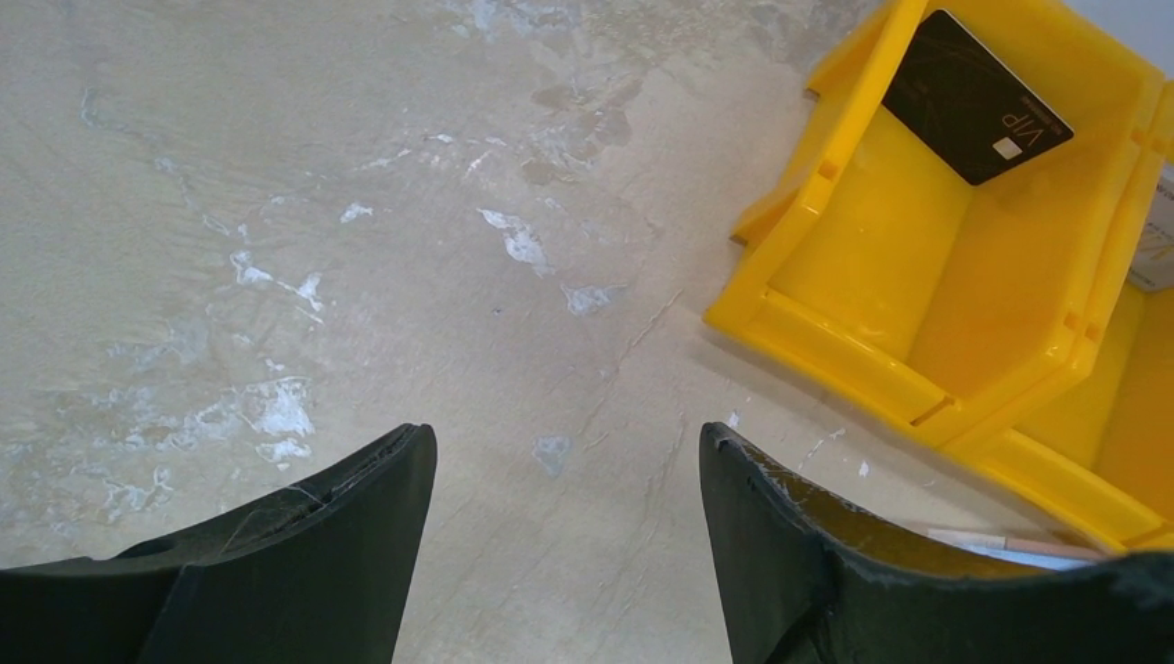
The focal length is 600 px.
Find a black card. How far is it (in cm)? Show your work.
Position in the image: (960, 100)
Endpoints: (932, 148), (1007, 68)
Size in the image = sqrt((1007 - 932)^2 + (148 - 68)^2) = 110 px
Physical size ≈ 5.1 cm
Distance from the camera = focal length * physical size / size in the image = 600 * 5.1 / 110 = 27.8 cm
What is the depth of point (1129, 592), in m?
0.035
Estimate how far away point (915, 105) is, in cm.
29.5
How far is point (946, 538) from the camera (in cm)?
28.5
